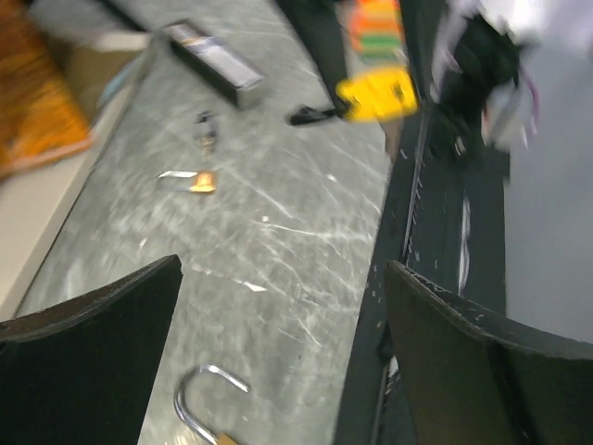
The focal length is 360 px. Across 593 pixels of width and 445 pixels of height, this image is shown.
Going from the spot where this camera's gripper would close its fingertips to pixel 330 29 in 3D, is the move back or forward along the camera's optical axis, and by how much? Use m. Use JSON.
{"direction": "forward", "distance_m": 0.061}

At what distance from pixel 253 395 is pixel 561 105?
0.64m

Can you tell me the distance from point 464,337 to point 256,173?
1.360ft

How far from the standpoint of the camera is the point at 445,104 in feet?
1.76

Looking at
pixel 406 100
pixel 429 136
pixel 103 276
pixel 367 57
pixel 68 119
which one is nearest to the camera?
pixel 406 100

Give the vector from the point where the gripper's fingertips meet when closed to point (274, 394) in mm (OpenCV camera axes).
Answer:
(-14, 144, 195)

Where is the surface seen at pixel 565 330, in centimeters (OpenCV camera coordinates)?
(29.6, 11.5, 39.2)

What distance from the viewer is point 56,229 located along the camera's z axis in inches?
15.71

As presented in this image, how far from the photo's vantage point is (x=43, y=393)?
69 millimetres

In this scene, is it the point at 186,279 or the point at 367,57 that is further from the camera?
the point at 367,57

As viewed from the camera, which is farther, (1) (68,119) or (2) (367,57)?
(2) (367,57)

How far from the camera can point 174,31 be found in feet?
1.79

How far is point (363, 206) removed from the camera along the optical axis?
45.9cm

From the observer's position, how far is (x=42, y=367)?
0.07 metres

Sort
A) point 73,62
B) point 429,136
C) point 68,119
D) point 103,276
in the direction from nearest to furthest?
1. point 103,276
2. point 68,119
3. point 73,62
4. point 429,136

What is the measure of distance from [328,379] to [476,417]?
303mm

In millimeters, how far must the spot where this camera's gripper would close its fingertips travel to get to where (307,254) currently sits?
272

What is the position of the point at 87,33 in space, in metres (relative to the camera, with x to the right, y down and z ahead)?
(-0.309, -0.284, 0.533)

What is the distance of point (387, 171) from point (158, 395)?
0.38 m

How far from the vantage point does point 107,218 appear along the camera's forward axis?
0.42m

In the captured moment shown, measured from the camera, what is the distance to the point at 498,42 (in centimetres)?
42.8

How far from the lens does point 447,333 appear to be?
3.36 inches

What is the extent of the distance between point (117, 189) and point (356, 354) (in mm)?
340

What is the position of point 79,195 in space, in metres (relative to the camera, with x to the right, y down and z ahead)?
(-0.261, -0.036, 0.435)

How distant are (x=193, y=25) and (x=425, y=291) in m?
0.59

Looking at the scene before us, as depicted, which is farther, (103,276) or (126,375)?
(103,276)

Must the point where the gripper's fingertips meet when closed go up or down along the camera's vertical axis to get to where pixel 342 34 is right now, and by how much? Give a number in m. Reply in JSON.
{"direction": "up", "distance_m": 0.135}
